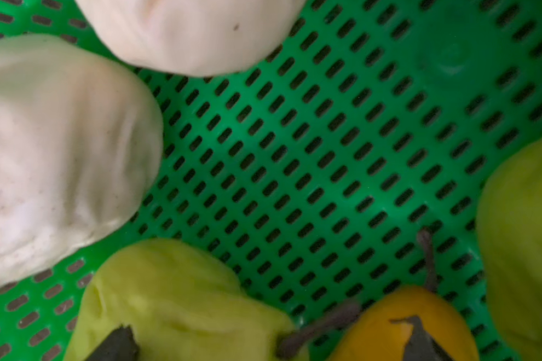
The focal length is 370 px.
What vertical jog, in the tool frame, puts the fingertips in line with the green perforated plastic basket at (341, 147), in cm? up by 2.5 centimetres
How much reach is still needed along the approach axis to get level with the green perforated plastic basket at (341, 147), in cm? 5.3 centimetres
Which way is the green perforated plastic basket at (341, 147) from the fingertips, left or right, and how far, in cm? right by 2.6 centimetres
